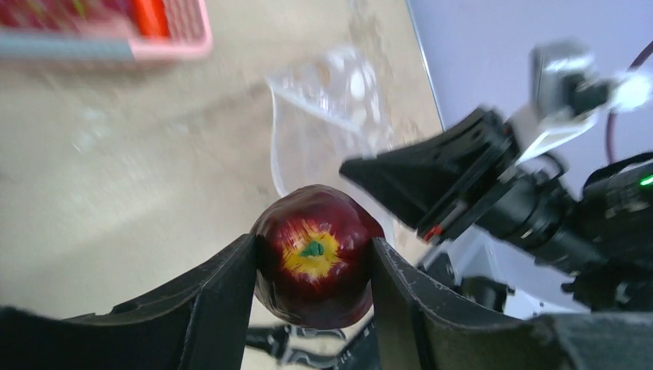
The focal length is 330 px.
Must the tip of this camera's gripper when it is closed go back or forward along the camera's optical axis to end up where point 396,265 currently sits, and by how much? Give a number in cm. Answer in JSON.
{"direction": "back", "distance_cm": 4.3}

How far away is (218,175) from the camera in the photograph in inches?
14.26

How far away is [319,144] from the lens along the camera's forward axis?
45.9cm

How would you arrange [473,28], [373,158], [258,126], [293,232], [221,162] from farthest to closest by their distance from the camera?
[473,28], [258,126], [221,162], [373,158], [293,232]

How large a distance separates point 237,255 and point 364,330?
44.0 centimetres

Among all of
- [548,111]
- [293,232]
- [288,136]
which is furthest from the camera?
[288,136]

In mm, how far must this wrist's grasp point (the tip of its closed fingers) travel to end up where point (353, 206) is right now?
24

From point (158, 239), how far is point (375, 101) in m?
0.38

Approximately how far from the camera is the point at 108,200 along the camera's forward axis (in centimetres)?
29.4

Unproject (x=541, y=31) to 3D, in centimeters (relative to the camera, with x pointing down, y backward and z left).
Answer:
(-26.0, -55.5, -35.6)

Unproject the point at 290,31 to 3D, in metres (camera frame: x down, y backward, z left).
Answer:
(-0.202, -0.434, 0.053)

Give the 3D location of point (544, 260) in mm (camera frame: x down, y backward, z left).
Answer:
(57, -254, -165)

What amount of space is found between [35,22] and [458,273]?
2.350 feet

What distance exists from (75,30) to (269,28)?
20.7cm

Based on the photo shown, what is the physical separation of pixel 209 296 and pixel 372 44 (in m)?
0.54

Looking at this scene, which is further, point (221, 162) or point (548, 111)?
point (221, 162)

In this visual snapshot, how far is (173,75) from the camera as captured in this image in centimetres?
33.5

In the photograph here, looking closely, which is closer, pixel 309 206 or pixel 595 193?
pixel 309 206

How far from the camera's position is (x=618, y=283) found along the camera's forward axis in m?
0.24

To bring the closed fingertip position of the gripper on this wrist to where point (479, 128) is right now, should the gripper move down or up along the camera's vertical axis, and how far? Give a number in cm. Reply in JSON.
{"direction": "up", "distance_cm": 6.4}

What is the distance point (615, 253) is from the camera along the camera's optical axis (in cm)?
21.7

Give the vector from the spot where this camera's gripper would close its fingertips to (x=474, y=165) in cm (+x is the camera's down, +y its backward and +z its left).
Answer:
(-3.9, -7.8, -10.6)

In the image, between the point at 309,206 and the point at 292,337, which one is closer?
the point at 309,206

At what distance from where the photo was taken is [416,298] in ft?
0.26

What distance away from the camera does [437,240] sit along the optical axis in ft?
0.85

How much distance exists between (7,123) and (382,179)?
0.29m

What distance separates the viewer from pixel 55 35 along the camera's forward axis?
25.5 cm
